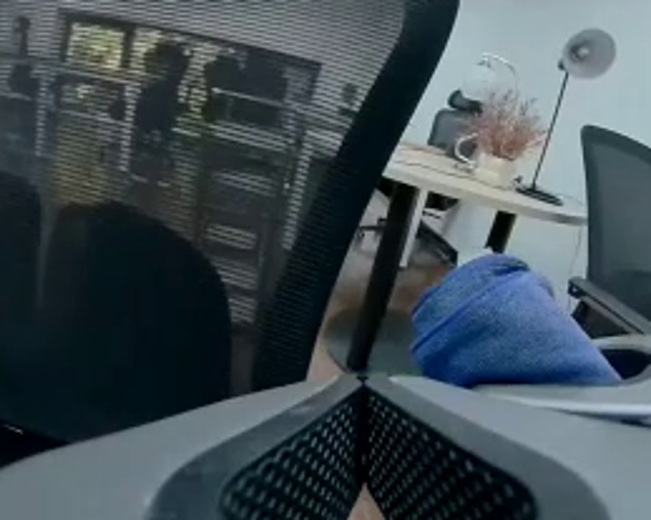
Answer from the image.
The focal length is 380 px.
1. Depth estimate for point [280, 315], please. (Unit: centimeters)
29.3 centimeters
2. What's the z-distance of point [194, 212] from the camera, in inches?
10.7 inches
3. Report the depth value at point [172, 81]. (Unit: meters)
0.251 meters
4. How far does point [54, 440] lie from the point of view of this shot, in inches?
12.6 inches
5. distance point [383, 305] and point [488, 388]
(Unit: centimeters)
106.3 centimeters
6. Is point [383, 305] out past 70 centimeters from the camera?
Yep
